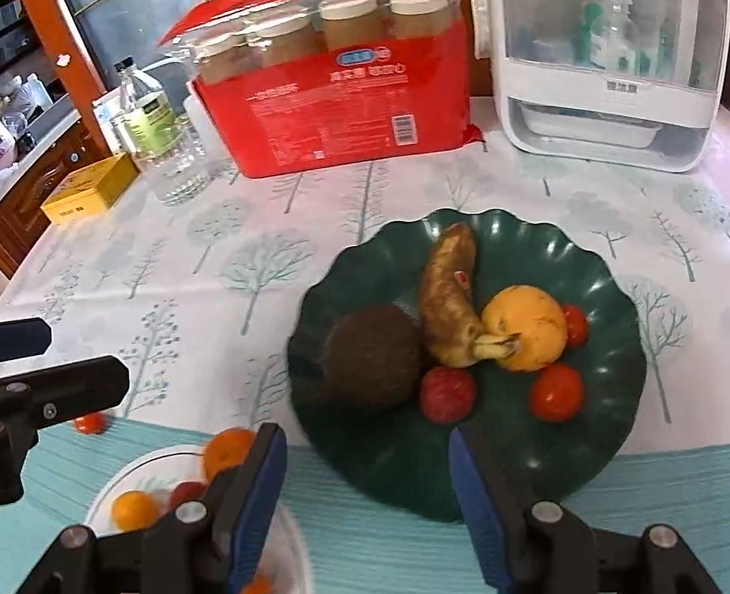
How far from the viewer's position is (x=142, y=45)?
21.25 inches

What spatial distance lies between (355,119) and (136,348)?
32.3 cm

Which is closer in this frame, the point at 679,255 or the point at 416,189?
the point at 679,255

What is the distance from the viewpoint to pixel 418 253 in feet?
1.083

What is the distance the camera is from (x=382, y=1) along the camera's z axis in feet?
1.063

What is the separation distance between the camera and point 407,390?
0.228 metres

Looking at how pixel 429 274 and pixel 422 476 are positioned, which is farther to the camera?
pixel 429 274

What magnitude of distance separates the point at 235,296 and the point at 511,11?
1.230 ft

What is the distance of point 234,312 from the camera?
1.149ft

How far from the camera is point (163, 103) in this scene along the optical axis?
1.764 feet

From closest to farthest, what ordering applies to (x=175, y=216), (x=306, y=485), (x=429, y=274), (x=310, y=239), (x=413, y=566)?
(x=413, y=566) < (x=306, y=485) < (x=429, y=274) < (x=310, y=239) < (x=175, y=216)

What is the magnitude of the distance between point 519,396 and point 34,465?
1.436 feet

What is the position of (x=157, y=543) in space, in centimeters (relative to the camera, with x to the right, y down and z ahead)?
(-4.0, 4.6, 6.1)

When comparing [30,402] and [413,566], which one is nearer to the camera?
[30,402]

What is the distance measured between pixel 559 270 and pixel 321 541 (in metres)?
0.251

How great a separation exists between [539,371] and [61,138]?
5.986 feet

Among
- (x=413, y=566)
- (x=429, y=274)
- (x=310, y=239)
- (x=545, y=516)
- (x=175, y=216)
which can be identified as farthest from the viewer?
(x=175, y=216)

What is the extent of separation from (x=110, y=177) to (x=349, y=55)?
45.0 cm

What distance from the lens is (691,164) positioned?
344 mm

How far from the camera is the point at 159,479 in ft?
0.847

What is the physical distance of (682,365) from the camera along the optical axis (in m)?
0.231

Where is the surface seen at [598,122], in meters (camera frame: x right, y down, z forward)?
(0.247, -0.190, 0.360)

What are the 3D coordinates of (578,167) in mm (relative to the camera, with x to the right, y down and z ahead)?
(233, -145, 392)
